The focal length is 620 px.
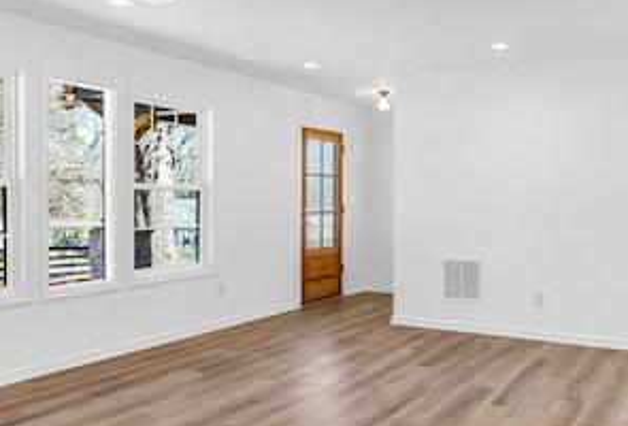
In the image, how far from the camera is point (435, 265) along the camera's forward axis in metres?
6.27

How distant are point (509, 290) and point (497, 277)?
17cm

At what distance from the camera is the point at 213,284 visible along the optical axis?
648cm

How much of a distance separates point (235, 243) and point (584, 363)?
3665mm

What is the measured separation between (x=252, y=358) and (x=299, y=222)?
2.66 meters

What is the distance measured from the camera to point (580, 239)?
5.38m

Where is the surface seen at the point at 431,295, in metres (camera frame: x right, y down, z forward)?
(1.23, 0.84, 6.31)

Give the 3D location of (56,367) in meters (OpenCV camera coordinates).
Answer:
(-1.89, 1.16, 5.06)

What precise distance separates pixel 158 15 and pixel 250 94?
7.66 feet

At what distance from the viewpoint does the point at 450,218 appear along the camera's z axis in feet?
20.2

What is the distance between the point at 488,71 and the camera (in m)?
5.88

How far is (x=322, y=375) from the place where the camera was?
471 cm

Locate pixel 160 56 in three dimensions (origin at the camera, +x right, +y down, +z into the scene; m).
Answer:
(-1.34, -1.41, 5.83)

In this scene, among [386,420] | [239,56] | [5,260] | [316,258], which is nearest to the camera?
[386,420]

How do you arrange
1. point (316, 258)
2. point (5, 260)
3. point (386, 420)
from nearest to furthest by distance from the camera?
point (386, 420)
point (5, 260)
point (316, 258)

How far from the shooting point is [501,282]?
19.2ft

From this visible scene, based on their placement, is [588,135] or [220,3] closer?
[220,3]

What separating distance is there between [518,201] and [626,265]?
114cm

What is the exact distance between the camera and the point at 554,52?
5.04 m

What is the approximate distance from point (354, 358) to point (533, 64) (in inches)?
124

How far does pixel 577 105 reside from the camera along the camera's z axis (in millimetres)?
5372

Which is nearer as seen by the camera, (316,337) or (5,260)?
(5,260)
